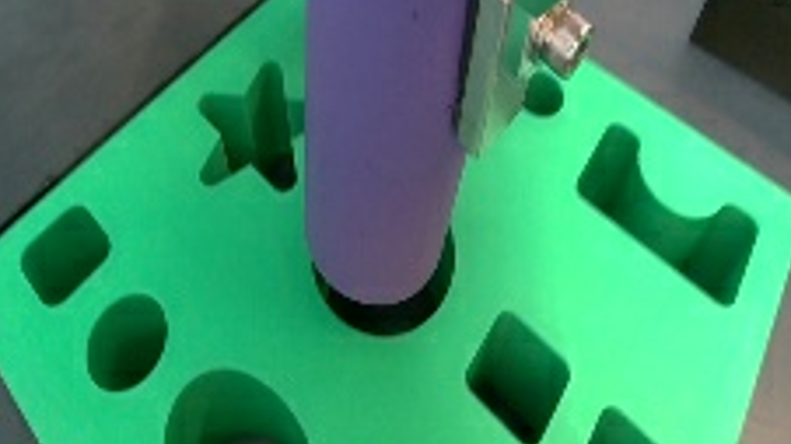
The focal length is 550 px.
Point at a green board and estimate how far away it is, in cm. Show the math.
Location: (568, 414)
Opposite edges: (11, 227), (735, 433)
Apparent span = √((735 - 11)² + (433 - 227)²) = 753 px
Physical span ≈ 25.7 cm
Depth = focal length × physical span / apparent span = 550 × 25.7 / 753 = 18.8 cm
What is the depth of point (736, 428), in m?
0.17
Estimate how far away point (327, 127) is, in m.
0.16
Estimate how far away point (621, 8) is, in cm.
34.7
